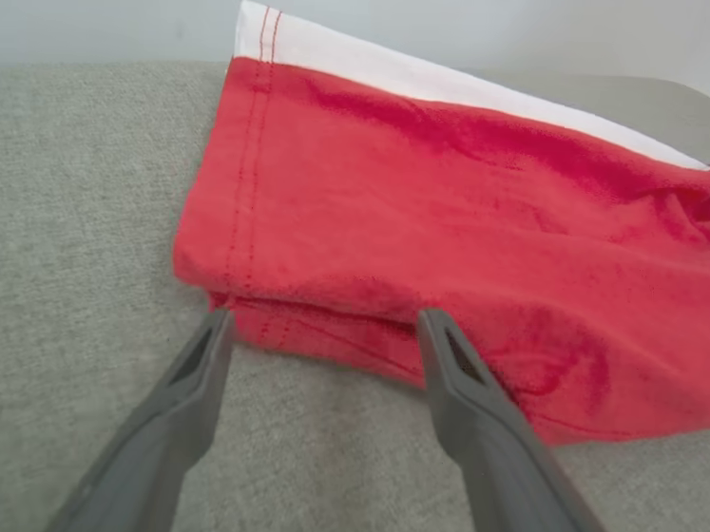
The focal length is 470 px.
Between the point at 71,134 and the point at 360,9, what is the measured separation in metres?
0.305

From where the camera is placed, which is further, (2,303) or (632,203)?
(632,203)

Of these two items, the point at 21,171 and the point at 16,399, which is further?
the point at 21,171

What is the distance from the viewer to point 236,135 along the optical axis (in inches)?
6.15

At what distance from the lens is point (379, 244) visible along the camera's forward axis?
0.441ft

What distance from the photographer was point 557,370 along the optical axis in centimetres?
12.2

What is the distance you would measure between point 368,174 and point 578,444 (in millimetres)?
105

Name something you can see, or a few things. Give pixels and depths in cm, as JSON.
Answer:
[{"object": "garment", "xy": [491, 258], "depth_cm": 14.6}]

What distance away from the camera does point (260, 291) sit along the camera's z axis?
113mm

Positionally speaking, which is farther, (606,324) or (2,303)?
(606,324)

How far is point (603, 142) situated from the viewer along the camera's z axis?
19.9 cm

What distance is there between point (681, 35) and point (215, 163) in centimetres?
72.3

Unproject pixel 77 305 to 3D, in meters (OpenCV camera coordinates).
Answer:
(-0.068, 0.010, 0.108)

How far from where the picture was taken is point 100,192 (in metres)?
0.133

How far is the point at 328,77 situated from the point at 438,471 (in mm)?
146

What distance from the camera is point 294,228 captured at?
0.131 metres

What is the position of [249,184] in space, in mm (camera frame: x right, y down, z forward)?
(-32, -25, 140)

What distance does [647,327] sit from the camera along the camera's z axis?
13.7 cm
